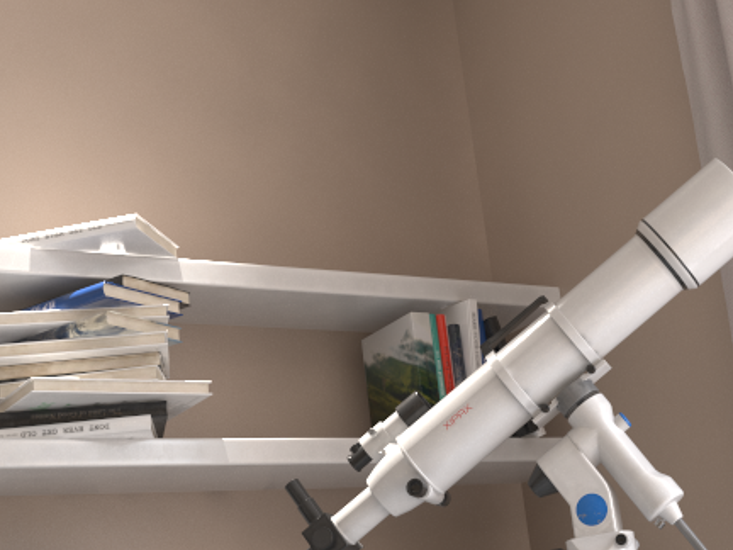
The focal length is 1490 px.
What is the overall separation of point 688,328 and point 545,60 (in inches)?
30.0

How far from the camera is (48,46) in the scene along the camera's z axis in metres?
3.00

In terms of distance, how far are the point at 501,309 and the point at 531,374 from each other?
1.15 meters

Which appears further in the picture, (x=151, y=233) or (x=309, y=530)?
(x=151, y=233)

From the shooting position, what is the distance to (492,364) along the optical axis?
200 centimetres

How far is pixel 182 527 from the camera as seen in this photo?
2826 millimetres

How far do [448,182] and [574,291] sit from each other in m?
1.44

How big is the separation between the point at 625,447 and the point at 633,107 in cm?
124

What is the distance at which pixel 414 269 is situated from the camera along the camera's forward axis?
3289mm

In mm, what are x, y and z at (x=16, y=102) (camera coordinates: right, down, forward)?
(-664, -331, 2925)

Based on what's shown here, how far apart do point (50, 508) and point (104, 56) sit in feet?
3.00

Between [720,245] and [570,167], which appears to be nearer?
[720,245]

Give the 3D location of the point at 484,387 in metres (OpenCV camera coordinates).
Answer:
(0.16, 0.15, 1.99)

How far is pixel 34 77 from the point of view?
9.72ft

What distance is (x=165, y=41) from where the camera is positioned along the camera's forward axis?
124 inches

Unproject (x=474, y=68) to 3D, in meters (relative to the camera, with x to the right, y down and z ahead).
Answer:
(0.26, -0.49, 3.51)

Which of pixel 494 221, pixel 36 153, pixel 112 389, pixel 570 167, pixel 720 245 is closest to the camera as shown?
pixel 720 245

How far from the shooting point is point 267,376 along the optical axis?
302cm

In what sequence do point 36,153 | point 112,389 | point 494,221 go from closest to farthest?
point 112,389, point 36,153, point 494,221

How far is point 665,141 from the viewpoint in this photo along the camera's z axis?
2.91m

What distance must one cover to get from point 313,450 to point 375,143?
863mm

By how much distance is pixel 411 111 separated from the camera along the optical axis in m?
3.43
